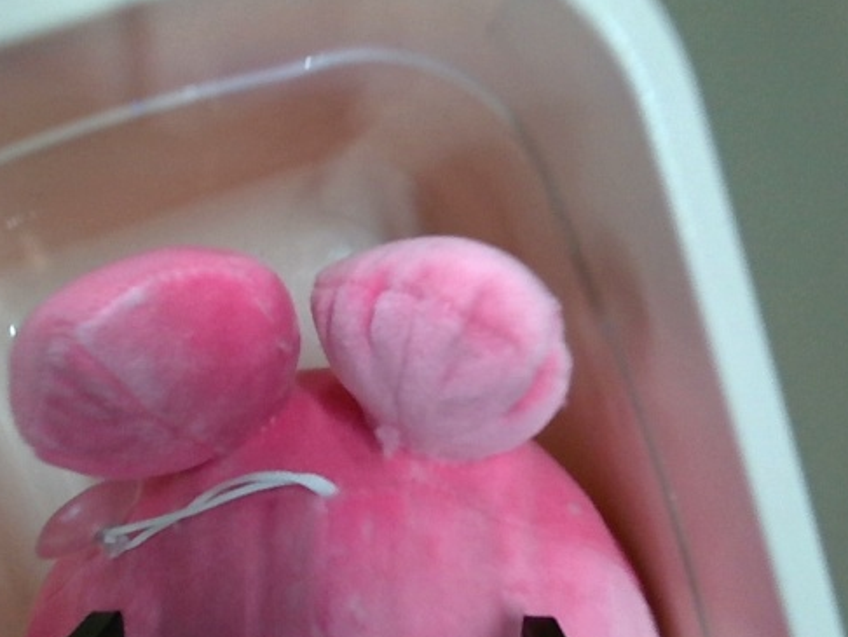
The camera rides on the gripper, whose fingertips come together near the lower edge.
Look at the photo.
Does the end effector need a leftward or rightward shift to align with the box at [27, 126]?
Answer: left
